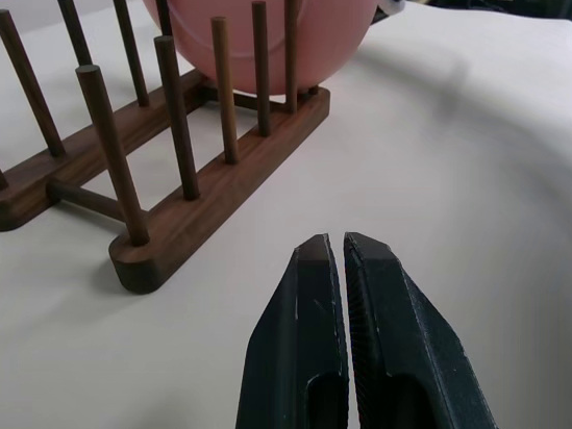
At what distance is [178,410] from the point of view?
0.14m

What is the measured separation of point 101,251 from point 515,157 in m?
0.27

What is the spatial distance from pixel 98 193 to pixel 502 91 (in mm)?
341

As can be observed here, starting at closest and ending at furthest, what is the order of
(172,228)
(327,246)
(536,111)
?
(327,246) → (172,228) → (536,111)

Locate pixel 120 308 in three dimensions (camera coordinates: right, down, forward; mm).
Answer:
(-71, 41, 181)

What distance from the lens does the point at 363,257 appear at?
0.267 feet

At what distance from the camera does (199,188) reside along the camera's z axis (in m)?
0.22

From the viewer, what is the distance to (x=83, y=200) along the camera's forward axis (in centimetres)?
22.6

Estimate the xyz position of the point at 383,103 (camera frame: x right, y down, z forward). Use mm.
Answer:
(81, -92, 340)

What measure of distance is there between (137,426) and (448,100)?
1.069 ft

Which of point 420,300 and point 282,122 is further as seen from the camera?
point 282,122

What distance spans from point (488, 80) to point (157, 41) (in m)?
0.33

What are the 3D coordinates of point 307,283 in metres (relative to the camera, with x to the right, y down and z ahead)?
(0.004, 0.013, 0.077)

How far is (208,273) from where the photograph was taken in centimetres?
19.7

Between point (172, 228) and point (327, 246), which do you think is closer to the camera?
point (327, 246)

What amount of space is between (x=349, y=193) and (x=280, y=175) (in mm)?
46

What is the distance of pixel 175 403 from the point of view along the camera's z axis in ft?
0.48

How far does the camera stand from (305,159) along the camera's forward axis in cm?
27.6

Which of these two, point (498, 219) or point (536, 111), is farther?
point (536, 111)

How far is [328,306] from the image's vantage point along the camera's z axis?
0.232 feet

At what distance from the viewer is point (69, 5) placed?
0.23m

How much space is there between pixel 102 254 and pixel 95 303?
0.107ft

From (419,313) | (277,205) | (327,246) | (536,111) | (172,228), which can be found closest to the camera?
(419,313)
